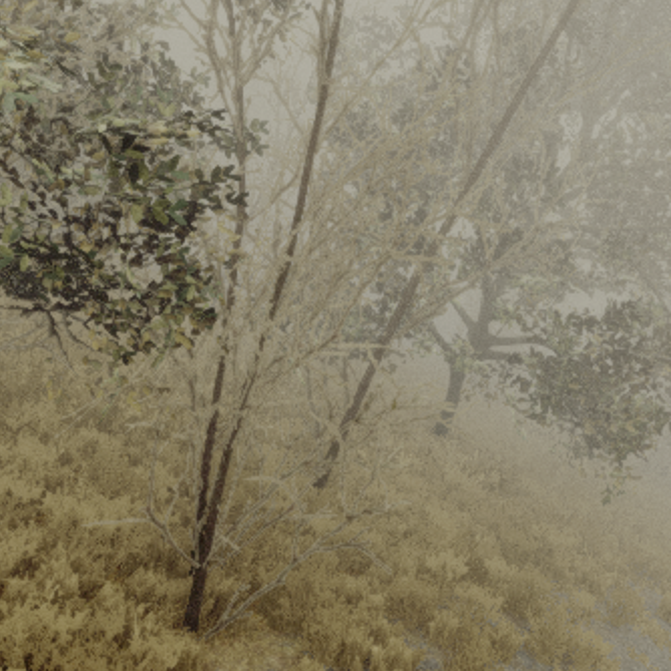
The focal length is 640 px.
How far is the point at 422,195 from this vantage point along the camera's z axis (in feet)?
43.2

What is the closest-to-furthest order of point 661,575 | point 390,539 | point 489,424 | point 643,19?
point 390,539
point 661,575
point 643,19
point 489,424

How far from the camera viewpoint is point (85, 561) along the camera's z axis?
19.2 ft

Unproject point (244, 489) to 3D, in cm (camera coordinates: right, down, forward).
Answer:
(-102, 188, 797)

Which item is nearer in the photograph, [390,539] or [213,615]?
[213,615]

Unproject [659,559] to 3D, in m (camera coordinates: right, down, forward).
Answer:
(6.92, 4.79, 12.40)

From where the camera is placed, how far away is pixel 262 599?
6.50m

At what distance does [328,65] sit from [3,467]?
5073mm

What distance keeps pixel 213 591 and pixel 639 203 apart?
1546cm

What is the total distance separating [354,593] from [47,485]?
11.1 feet

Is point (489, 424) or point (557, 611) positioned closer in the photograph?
point (557, 611)

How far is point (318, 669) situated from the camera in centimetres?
533

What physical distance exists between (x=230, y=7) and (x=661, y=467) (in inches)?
1097

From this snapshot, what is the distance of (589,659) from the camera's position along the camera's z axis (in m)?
7.13

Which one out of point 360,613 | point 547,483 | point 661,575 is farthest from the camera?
point 547,483

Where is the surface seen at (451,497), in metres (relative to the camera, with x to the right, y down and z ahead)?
(2.31, 3.18, 12.16)

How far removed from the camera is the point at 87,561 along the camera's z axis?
5.84 m

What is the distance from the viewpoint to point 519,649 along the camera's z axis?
7267 mm

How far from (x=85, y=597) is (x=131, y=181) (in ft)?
11.2

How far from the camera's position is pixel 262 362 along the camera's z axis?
4775 mm

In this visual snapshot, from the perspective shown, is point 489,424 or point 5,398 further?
point 489,424

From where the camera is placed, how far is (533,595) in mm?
8164

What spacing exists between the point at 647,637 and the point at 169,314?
8.48m
